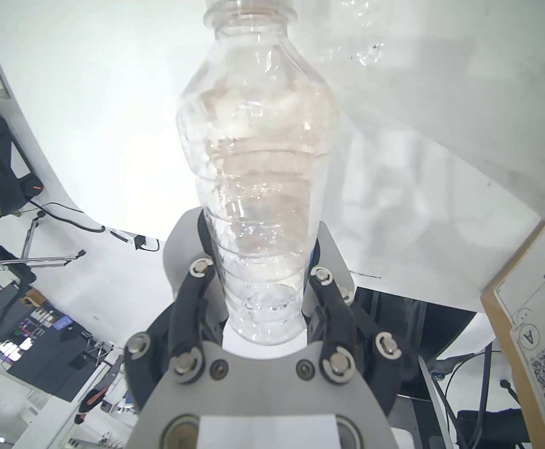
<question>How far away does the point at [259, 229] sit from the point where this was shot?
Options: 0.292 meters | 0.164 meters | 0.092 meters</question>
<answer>0.092 meters</answer>
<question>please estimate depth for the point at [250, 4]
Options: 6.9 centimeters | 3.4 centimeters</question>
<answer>6.9 centimeters</answer>
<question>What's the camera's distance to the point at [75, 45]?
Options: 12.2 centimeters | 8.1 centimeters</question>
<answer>12.2 centimeters</answer>
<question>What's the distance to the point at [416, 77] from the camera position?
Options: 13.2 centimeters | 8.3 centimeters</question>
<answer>8.3 centimeters</answer>
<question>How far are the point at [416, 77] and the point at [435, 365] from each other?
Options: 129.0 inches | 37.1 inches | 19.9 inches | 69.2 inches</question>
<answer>37.1 inches</answer>
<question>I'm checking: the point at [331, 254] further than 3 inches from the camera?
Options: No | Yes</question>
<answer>Yes</answer>
